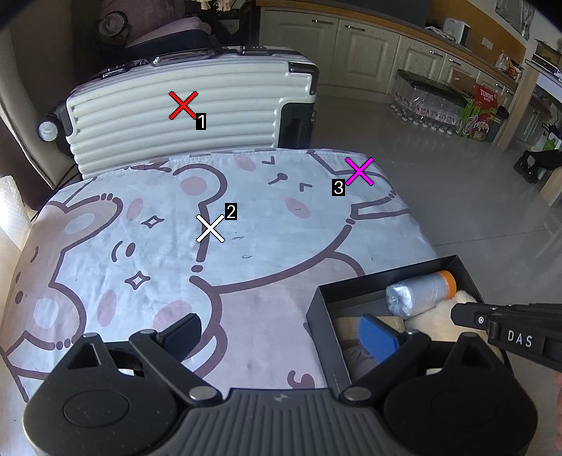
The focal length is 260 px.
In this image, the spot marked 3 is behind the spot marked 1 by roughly 10 centimetres.
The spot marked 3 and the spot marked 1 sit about 34 centimetres from each other.
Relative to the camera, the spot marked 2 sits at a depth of 36 centimetres.
